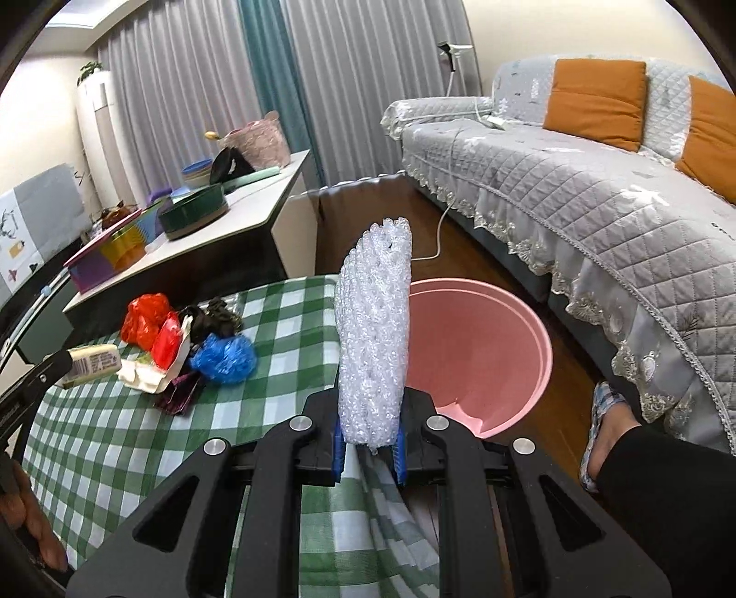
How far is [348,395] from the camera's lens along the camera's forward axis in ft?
0.282

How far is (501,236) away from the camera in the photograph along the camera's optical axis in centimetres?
70.5

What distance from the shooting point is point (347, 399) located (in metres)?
0.085

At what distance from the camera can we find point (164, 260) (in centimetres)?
36.2

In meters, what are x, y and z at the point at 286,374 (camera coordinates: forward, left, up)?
(0.269, 0.081, -0.073)

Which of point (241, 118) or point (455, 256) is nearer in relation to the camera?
point (455, 256)

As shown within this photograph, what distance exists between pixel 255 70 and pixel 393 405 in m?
2.350

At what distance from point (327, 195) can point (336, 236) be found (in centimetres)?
82.3

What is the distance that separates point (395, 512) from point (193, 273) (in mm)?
427

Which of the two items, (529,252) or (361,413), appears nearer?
(361,413)

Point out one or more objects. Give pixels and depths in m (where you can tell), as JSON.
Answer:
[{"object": "tissue pack", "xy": [94, 364]}, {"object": "grey sofa", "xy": [598, 207], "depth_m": 0.333}, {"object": "pink bin", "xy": [479, 350], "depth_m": 0.424}, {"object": "slipper", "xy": [608, 397]}, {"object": "blue bag", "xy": [226, 359], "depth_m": 0.263}]

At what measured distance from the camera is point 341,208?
65.14 inches

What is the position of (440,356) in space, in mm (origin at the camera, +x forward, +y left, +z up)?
(464, -124, -93)

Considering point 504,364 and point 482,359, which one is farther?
point 482,359

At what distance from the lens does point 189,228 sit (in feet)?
1.374

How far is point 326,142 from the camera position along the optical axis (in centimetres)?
191.7

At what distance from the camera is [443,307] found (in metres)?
0.416

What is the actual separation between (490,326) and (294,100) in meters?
2.084
